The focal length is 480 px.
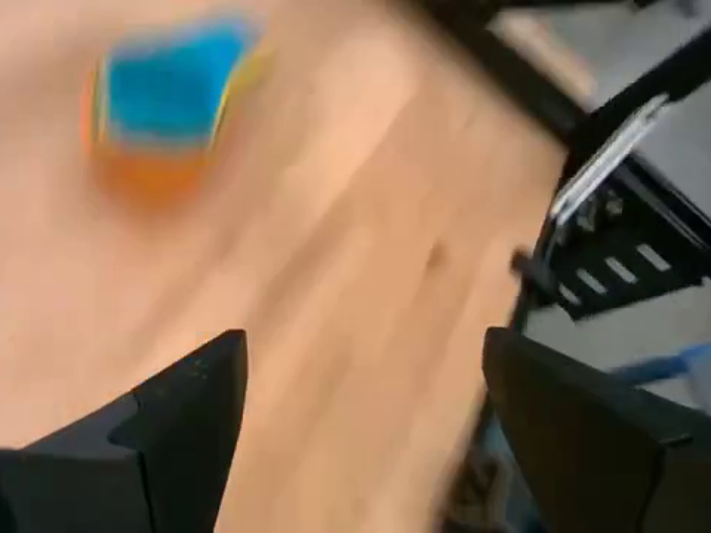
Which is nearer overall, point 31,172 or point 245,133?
point 31,172

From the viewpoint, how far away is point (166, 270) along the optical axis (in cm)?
31.4

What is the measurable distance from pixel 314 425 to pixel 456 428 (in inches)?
4.66

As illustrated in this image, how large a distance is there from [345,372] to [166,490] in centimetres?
28.6

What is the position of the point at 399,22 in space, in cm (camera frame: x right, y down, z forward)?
(5.0, -28.4, 56.4)

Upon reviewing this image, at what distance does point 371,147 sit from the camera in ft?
1.497

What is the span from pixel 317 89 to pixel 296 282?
0.671 ft

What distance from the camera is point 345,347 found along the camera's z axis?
355 mm

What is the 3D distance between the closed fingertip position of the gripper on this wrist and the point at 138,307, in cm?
23.2

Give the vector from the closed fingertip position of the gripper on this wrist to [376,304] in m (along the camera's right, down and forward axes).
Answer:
(0.015, 0.010, 0.275)

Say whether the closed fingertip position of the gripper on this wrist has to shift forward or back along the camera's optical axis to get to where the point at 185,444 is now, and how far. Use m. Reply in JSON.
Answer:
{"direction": "back", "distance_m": 0.038}

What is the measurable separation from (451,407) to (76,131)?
1.129 feet

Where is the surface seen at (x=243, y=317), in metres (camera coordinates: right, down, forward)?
(-0.078, 0.035, 0.326)

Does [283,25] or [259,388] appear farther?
[283,25]

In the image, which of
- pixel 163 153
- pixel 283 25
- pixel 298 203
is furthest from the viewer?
pixel 283 25

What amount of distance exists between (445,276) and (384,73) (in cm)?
23.3

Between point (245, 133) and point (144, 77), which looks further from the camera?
point (245, 133)

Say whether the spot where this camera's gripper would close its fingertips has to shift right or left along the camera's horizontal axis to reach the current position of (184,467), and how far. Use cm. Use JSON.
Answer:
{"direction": "left", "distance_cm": 2.8}

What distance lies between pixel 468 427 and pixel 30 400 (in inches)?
11.78

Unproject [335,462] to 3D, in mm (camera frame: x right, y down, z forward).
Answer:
(-14, 129, 314)

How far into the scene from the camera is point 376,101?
48.9cm

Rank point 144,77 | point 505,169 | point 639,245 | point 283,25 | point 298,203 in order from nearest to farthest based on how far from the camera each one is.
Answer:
point 144,77
point 298,203
point 283,25
point 505,169
point 639,245

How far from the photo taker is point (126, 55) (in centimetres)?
27.7

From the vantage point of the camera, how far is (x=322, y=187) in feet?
1.340

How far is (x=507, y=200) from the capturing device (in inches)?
20.51

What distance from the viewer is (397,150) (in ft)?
1.552

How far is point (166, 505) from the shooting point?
6.5 centimetres
